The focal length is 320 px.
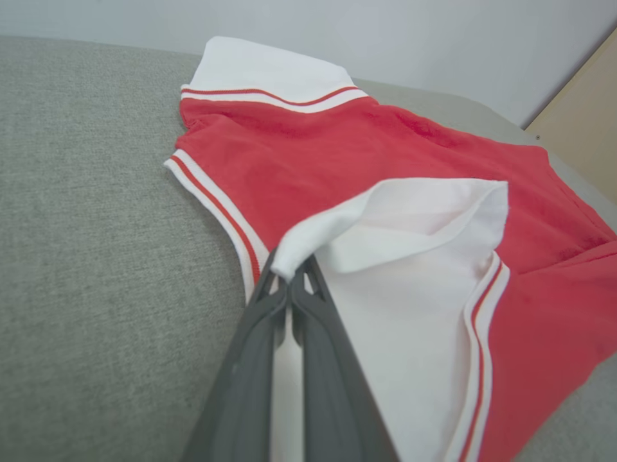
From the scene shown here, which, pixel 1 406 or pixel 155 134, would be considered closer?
pixel 1 406

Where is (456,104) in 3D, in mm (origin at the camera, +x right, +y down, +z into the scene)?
(232, -199, 506)

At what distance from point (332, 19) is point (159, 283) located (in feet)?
1.598

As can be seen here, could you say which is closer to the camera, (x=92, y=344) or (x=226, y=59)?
(x=92, y=344)

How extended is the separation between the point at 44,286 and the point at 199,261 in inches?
2.08

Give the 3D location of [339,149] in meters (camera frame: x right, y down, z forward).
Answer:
(0.021, -0.056, 0.221)

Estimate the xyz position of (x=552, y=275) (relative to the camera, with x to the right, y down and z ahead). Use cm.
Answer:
(17.1, 3.2, 22.3)

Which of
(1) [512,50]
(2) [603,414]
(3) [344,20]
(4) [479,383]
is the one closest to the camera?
(4) [479,383]

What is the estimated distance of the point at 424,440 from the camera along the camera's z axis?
11.8 centimetres

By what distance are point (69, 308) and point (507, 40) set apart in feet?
2.977

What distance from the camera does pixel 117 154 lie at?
0.144m

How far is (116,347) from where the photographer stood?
0.093 m

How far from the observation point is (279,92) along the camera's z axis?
20.7 cm

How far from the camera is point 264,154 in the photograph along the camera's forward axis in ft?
0.571

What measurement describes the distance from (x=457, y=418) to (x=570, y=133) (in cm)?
125.7

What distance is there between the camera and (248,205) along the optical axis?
0.479ft

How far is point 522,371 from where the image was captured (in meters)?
0.161

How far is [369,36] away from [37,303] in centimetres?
57.3

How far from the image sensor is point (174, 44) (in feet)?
1.226

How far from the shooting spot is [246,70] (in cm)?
20.5

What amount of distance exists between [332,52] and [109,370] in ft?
1.755

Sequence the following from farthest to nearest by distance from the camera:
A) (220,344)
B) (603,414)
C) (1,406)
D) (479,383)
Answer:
(603,414) > (479,383) > (220,344) > (1,406)
